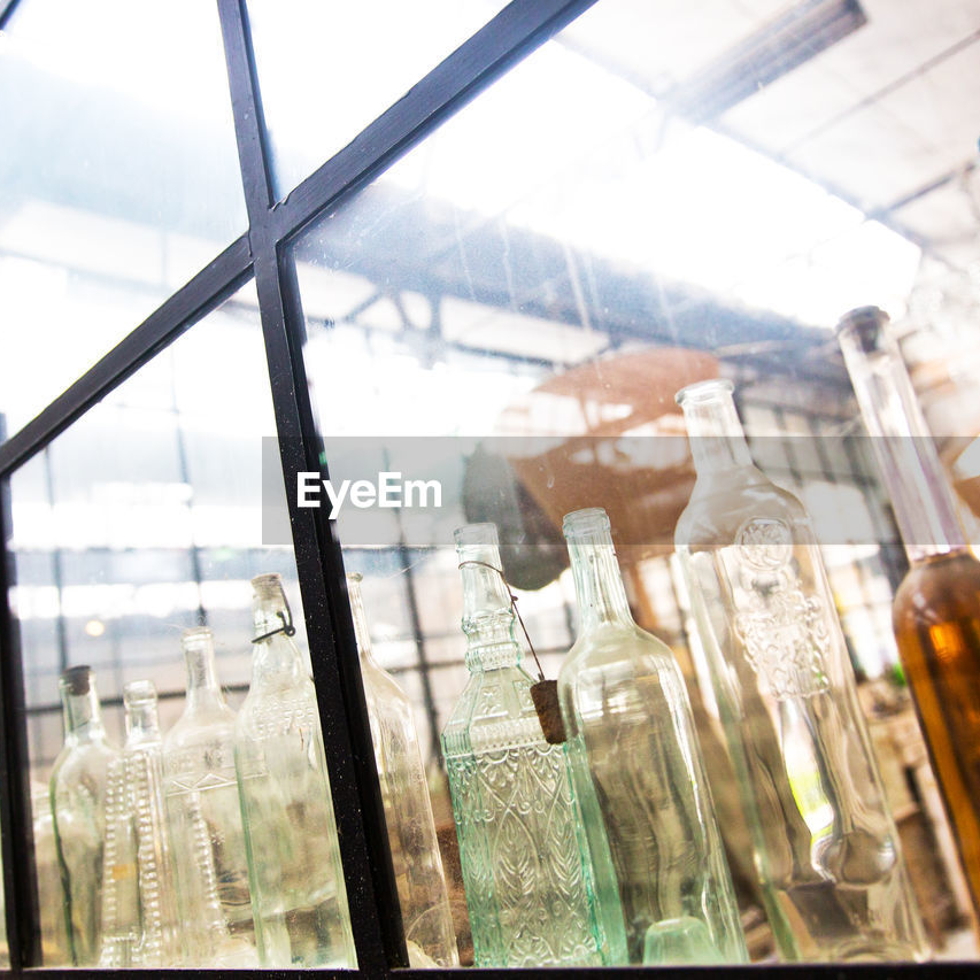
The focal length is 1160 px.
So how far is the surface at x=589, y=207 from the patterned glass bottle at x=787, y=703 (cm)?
It's about 31.6 cm.
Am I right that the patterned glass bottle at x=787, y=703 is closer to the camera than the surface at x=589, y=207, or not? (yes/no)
Yes.
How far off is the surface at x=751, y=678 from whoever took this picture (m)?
About 0.591 m from the camera.
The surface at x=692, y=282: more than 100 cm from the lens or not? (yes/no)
No.
